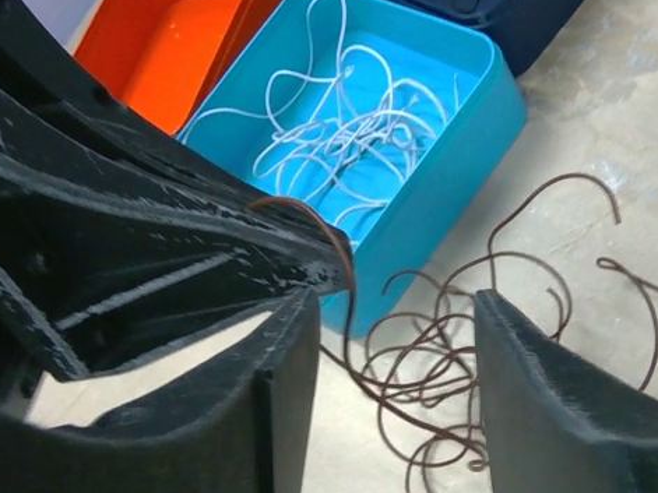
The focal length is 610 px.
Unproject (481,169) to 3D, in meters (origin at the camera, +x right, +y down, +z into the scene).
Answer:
(0.089, -0.045, 0.345)

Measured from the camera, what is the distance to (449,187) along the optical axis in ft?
1.096

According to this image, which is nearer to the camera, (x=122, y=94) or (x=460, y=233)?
(x=460, y=233)

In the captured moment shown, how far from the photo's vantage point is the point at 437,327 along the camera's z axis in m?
0.336

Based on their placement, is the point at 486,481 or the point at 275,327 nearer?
the point at 275,327

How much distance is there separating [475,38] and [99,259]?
0.245m

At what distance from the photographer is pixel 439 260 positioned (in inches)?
13.85

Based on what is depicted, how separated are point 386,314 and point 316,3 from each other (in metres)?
0.229

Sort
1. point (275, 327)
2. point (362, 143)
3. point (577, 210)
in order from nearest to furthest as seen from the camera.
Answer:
1. point (275, 327)
2. point (577, 210)
3. point (362, 143)

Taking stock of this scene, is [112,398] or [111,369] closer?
[111,369]

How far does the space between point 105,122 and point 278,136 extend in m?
0.304

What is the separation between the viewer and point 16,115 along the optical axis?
0.138m

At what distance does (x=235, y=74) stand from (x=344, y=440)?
0.254 meters

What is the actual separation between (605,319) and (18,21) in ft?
0.875

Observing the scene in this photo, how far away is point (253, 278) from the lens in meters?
0.174

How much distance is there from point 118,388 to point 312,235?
0.330m

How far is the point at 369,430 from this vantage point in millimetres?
335

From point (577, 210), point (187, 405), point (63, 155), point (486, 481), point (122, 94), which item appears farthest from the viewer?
point (122, 94)

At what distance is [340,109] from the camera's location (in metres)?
0.434

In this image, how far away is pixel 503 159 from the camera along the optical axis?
0.353 m

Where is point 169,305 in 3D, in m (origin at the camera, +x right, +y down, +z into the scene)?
(-0.044, 0.016, 0.177)

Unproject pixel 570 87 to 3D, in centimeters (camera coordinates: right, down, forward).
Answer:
(14.4, -9.5, 34.7)

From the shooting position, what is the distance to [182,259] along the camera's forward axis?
6.58 inches
